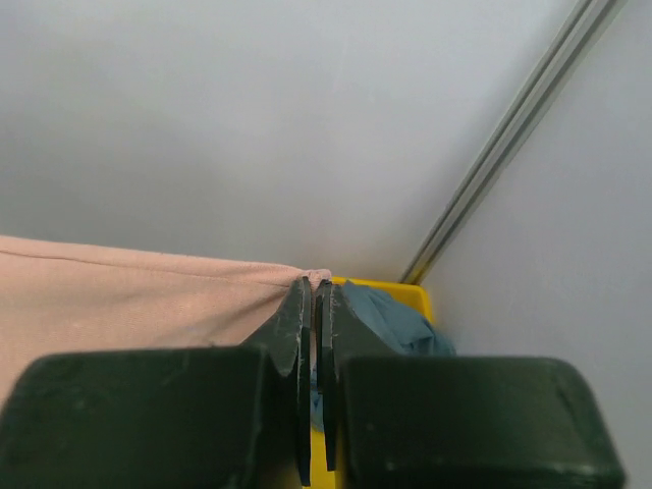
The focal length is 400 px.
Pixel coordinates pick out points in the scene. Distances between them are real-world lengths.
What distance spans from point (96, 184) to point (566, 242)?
0.649 m

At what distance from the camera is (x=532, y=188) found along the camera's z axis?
51.0 cm

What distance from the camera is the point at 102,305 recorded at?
0.159 m

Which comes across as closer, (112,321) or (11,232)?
(112,321)

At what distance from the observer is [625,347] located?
36.4cm

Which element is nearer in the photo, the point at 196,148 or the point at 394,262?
the point at 196,148

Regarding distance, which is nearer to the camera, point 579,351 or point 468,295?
point 579,351

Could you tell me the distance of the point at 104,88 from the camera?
488mm

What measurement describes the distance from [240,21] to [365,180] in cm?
28.2

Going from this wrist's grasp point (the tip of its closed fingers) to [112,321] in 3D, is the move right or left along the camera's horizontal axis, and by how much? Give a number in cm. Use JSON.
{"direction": "left", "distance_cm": 8.4}

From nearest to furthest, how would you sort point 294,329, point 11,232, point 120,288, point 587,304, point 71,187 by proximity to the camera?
point 294,329 → point 120,288 → point 587,304 → point 71,187 → point 11,232

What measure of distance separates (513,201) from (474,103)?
142 millimetres

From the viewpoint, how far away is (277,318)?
10.4 centimetres

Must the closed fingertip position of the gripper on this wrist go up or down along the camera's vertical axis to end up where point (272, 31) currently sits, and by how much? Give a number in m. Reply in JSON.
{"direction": "up", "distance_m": 0.258}

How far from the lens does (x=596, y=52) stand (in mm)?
434

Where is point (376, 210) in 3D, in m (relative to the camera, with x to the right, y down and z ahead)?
(0.082, -0.057, 0.673)

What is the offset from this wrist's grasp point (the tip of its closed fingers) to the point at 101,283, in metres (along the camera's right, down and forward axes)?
(-0.086, -0.002, 0.007)

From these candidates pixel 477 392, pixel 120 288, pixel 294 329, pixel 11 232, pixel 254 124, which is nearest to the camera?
pixel 477 392

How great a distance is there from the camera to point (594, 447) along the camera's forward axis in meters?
0.030

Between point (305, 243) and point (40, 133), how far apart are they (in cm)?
42.7

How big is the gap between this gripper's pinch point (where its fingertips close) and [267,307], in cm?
2.7

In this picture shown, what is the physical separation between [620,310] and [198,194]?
0.564 metres

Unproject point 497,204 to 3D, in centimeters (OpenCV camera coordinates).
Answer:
(24.7, -5.8, 57.7)

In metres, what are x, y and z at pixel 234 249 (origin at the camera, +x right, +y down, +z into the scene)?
(-0.172, 0.009, 0.739)

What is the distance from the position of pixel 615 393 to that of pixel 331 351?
1.339 feet

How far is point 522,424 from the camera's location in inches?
1.21

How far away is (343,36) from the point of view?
0.453 m
